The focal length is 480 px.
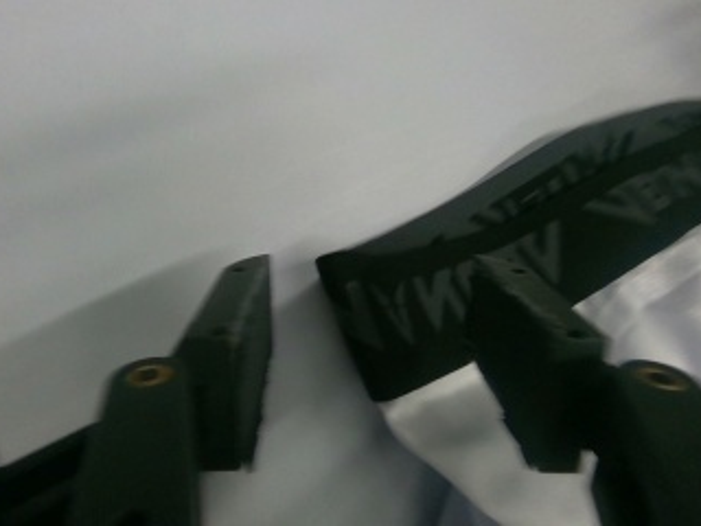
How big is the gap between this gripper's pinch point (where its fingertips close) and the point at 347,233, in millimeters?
33

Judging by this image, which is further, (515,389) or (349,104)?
(349,104)

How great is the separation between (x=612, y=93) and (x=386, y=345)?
0.639ft

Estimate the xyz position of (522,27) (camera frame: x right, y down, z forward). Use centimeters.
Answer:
(7.8, -10.7, 21.9)

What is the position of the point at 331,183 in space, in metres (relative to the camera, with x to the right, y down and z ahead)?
(-0.006, -0.024, 0.145)

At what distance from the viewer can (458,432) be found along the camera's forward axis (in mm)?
122

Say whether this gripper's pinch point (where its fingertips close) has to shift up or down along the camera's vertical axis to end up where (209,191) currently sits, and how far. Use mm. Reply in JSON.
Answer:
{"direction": "up", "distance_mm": 27}

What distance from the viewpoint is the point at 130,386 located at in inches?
2.49

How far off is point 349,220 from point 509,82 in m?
0.11

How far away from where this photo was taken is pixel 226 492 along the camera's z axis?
106 mm

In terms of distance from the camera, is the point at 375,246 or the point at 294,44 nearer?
the point at 375,246

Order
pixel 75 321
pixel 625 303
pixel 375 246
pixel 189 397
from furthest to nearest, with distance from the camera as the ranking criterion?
pixel 625 303, pixel 375 246, pixel 75 321, pixel 189 397

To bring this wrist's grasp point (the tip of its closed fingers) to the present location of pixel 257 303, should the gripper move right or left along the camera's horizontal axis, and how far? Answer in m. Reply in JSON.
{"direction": "left", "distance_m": 0.022}

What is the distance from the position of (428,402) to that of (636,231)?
0.404 feet

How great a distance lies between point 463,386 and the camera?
131 millimetres

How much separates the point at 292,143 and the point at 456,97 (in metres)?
0.07

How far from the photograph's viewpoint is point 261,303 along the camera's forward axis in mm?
91

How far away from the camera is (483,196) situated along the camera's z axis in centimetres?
17.0

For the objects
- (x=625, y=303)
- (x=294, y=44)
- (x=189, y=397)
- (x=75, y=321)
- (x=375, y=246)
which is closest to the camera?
(x=189, y=397)

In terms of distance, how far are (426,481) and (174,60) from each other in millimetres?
135

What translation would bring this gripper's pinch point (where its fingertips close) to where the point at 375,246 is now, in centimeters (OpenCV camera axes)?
(0.2, -1.2, 2.3)

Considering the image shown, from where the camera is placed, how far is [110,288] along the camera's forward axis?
0.361 feet

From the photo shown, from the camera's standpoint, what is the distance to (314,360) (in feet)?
0.41

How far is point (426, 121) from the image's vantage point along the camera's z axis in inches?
6.77

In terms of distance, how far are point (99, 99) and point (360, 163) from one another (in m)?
0.08

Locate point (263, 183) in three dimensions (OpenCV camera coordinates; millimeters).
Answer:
(-25, -23, 136)

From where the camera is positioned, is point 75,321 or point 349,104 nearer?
point 75,321
